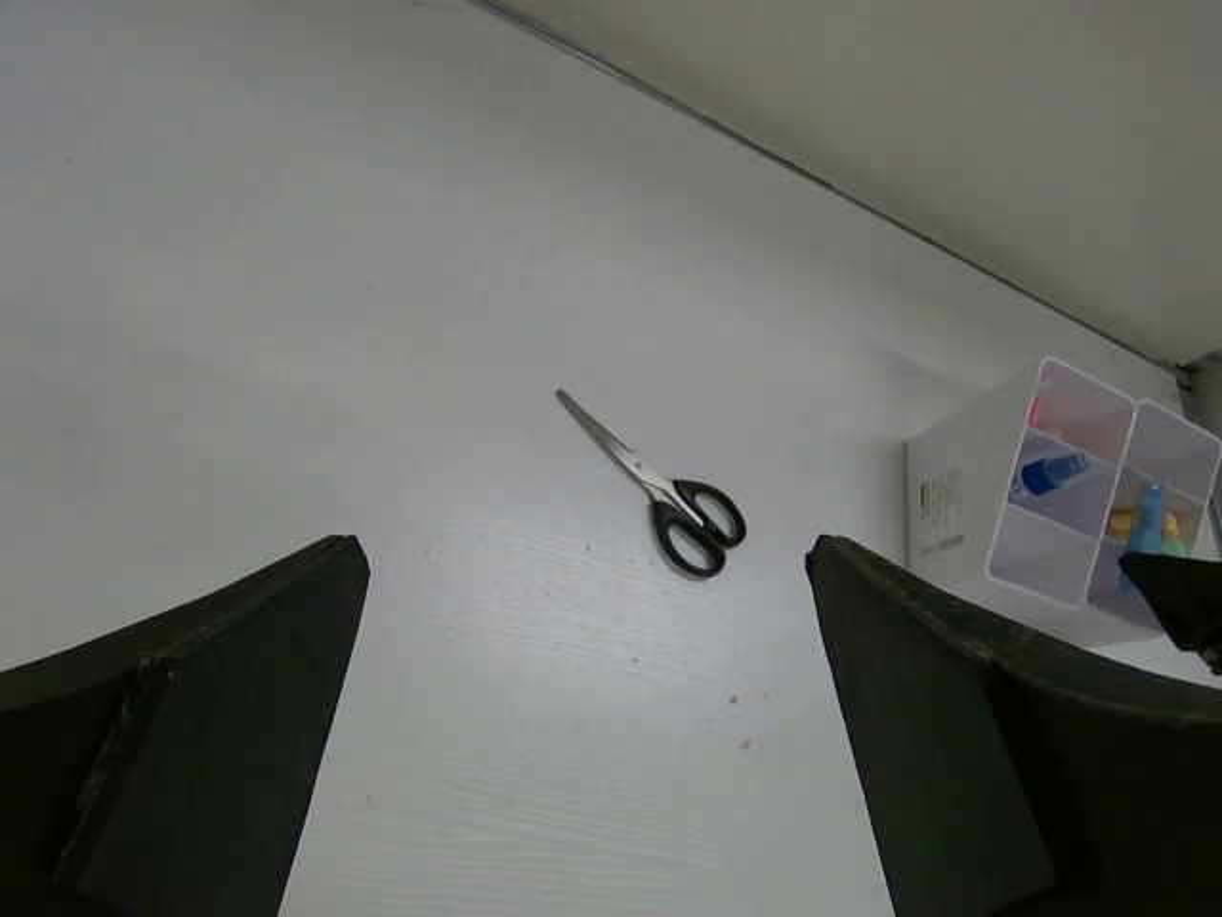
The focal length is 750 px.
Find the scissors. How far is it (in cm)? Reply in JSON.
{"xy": [673, 497], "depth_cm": 49.4}
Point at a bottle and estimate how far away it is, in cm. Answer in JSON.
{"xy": [1045, 476], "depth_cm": 50.6}
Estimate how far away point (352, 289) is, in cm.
45.5
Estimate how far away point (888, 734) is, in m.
0.11
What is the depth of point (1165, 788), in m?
0.06
